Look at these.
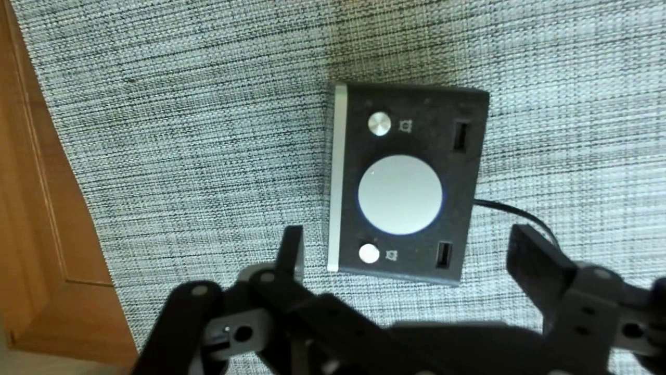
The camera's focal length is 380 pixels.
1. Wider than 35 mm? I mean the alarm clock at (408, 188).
Yes.
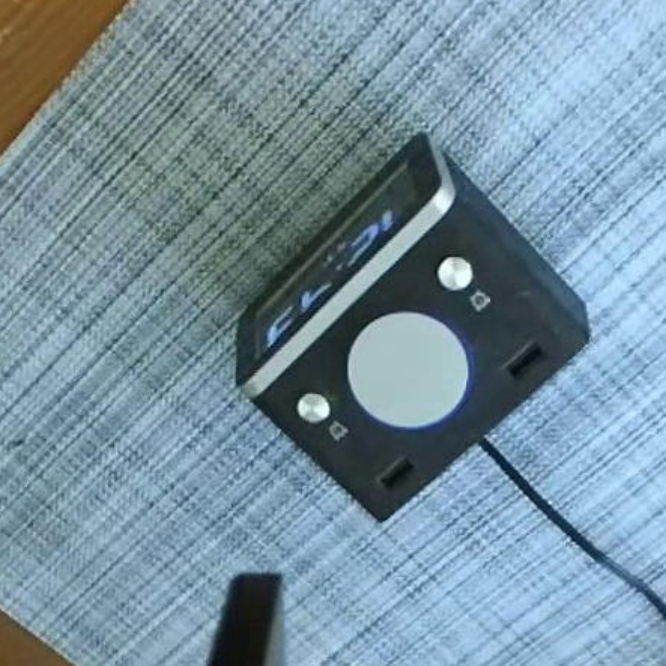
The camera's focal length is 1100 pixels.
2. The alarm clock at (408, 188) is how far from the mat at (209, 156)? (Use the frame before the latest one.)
About 146 mm, straight-line.
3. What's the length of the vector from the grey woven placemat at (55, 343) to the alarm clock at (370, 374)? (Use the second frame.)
They're about 145 mm apart.
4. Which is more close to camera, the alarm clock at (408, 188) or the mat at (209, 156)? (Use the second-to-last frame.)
The alarm clock is closest.
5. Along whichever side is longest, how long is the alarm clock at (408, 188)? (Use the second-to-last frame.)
93 mm.
